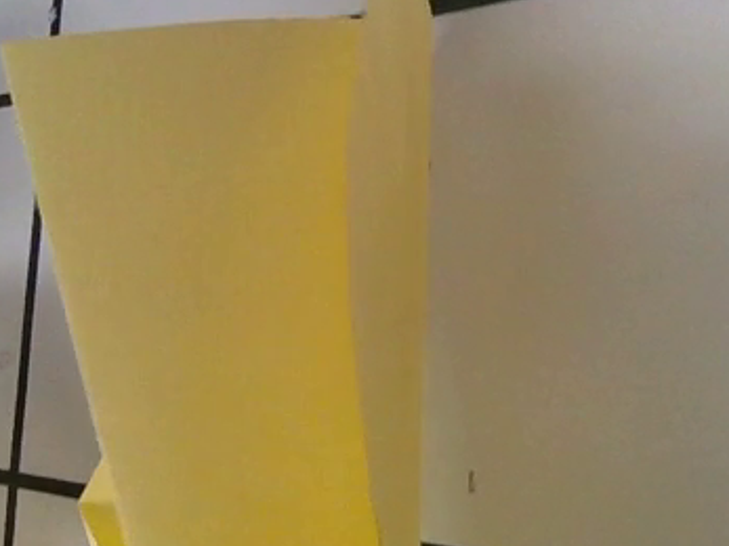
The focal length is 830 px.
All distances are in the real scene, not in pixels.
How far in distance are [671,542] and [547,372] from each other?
0.032 m

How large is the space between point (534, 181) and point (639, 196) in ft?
0.059

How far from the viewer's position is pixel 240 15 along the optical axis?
0.184 m

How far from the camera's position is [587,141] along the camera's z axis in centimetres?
13.8

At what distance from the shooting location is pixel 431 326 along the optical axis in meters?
0.148

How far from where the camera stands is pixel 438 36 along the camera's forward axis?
6.15 inches

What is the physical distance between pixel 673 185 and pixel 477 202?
33mm

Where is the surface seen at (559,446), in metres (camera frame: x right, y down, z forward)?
(0.032, 0.028, 0.133)

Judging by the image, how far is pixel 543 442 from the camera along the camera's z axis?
5.30 inches

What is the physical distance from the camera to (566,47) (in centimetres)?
14.2

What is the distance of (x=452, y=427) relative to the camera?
0.143 metres

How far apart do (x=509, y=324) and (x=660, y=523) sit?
3.9 cm

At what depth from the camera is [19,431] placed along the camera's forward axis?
206 mm

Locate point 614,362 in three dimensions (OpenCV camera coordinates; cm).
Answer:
(3.9, 1.4, 13.0)

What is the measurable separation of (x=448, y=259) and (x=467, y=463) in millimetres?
36

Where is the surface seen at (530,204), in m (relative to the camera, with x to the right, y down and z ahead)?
(0.028, -0.012, 0.142)

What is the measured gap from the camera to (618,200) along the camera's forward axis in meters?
0.134
